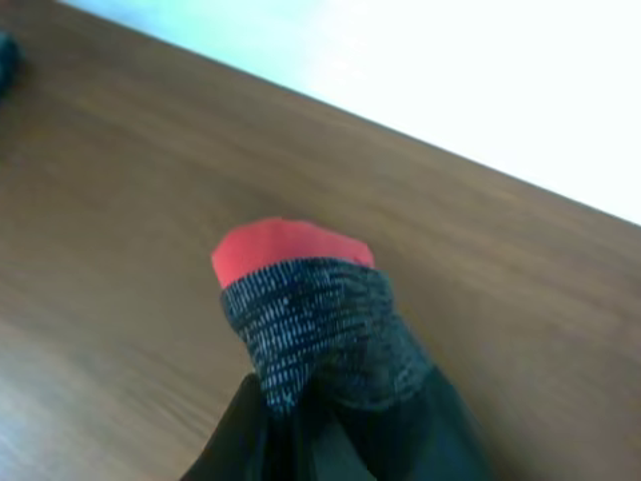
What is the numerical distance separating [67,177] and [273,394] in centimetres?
55.6

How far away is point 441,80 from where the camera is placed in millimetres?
458

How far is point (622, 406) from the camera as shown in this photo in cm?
44.0

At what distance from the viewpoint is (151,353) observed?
447 millimetres

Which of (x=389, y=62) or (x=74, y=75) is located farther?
(x=74, y=75)

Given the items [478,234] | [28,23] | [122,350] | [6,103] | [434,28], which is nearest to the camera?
[434,28]

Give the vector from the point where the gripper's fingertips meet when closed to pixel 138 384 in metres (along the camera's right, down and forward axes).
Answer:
(-0.181, 0.116, 0.340)

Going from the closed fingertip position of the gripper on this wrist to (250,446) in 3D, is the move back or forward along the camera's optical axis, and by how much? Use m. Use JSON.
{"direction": "back", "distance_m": 0.033}

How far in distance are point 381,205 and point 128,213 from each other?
0.30m

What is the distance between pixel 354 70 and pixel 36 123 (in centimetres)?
43.3

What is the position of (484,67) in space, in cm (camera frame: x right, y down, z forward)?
(15.3, -16.3, 42.2)

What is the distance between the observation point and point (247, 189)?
522 millimetres

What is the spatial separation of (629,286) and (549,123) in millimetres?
194

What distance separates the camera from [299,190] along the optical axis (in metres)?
0.52

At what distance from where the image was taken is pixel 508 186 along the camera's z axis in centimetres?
52.7

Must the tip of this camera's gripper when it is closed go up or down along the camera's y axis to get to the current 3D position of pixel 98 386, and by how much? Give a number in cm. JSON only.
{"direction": "down", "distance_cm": 11.9}

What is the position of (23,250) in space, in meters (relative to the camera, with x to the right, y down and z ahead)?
(-0.358, 0.012, 0.487)

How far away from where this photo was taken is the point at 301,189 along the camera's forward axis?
523mm

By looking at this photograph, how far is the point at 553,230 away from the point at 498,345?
0.489 ft

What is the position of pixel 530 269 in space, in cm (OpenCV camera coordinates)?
(22.5, 3.1, 49.0)

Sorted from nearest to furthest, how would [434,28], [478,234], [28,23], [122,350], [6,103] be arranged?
1. [434,28]
2. [122,350]
3. [478,234]
4. [6,103]
5. [28,23]

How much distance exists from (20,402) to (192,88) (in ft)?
1.42

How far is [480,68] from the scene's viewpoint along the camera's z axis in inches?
16.74

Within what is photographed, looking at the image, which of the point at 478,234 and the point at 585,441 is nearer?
the point at 585,441

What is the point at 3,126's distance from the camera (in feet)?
1.82

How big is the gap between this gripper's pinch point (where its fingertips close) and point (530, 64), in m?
0.41

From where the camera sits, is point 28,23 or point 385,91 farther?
point 28,23
